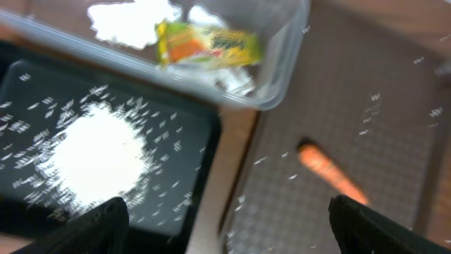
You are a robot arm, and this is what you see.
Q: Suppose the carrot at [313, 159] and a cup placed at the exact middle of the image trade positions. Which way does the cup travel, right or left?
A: right
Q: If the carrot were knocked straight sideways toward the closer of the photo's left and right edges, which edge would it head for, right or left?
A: right
